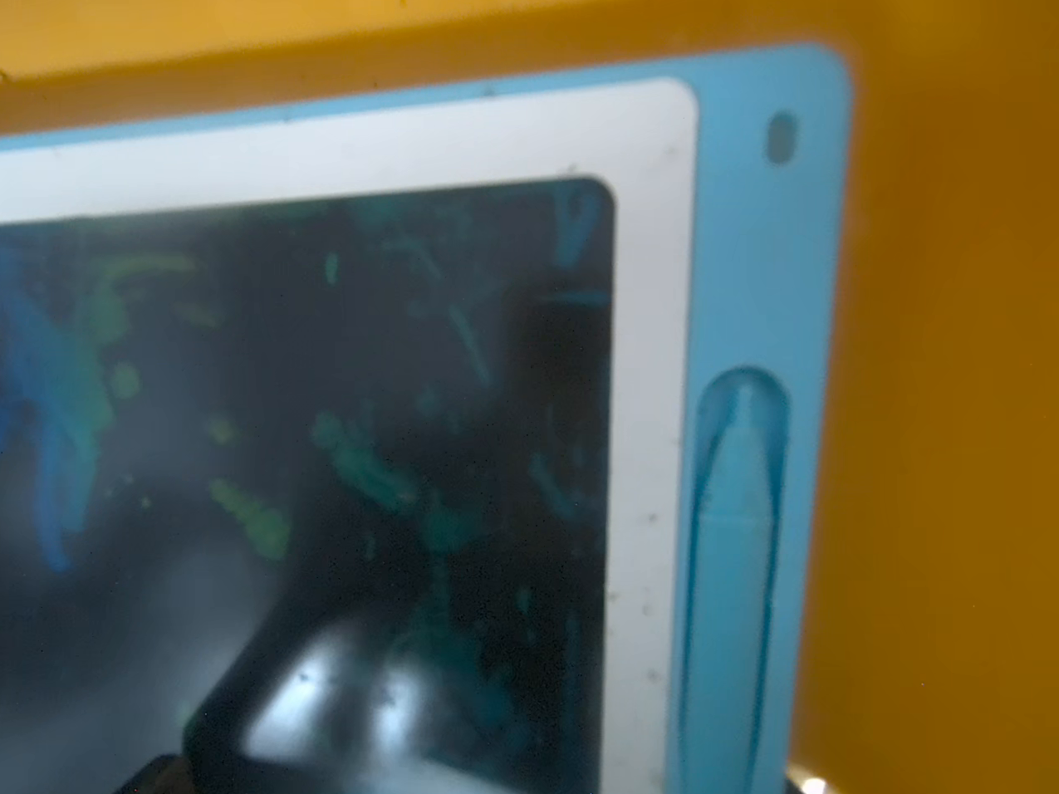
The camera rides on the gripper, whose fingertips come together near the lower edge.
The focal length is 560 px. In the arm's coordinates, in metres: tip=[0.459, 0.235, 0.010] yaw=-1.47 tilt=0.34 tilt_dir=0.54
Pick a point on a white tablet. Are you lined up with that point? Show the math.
White tablet: at (354, 393)
Going straight down, the gripper lands at: (473, 786)
Gap right in the picture ≈ -0.017 m
Gap up in the picture ≈ 0.062 m
Picture right, in the arm's axes = (cos(yaw), sin(yaw)) = (cos(-1.47), sin(-1.47)) = (0.101, -0.995)
Picture up, in the arm's axes = (-sin(yaw), cos(yaw)) = (0.995, 0.101)
Move = gap right × picture right + gap up × picture up = -0.017 × (0.101, -0.995) + 0.062 × (0.995, 0.101) = (0.060, 0.023) m
New position = tip + move = (0.459, 0.235) + (0.060, 0.023) = (0.519, 0.258) m
Length of the move = √(0.060² + 0.023²) = 0.064 m
Lined up (within 0.02 m)? 0.064 ≥ 0.02, so no
